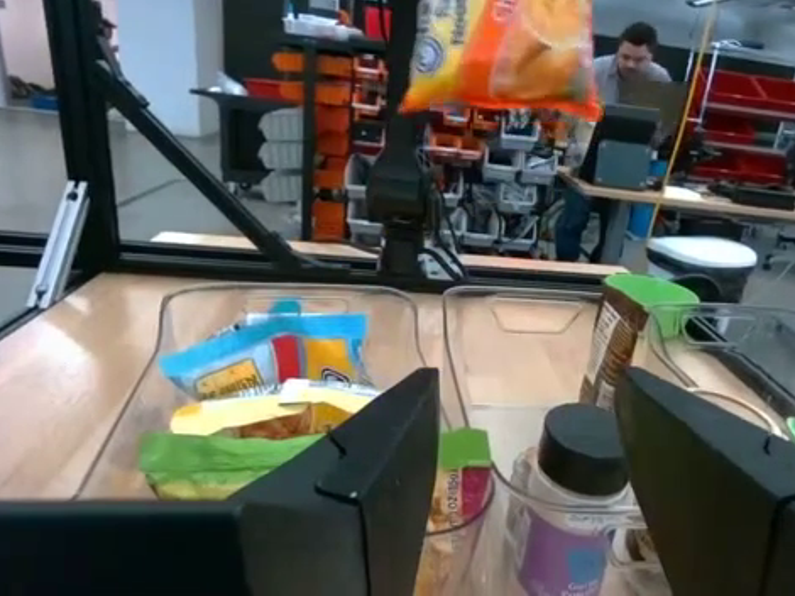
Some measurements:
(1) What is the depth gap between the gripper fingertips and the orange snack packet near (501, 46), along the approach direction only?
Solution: 25.9 cm forward.
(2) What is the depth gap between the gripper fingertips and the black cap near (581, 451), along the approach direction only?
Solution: 10.8 cm forward.
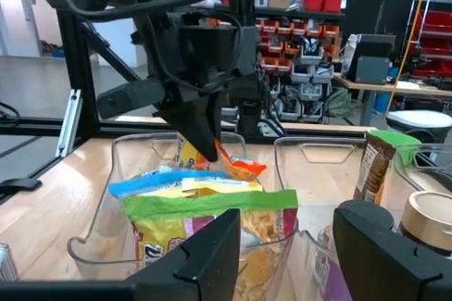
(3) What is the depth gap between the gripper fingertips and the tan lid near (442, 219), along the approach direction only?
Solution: 12.6 cm forward.
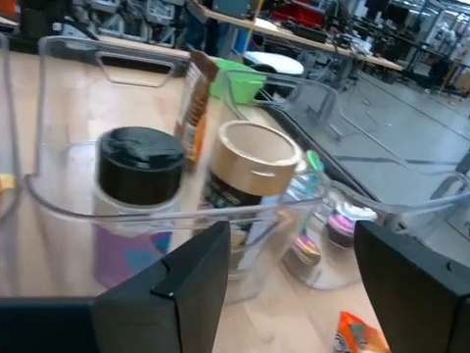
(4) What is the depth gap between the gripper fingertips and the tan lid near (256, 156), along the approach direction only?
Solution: 10.4 cm forward.
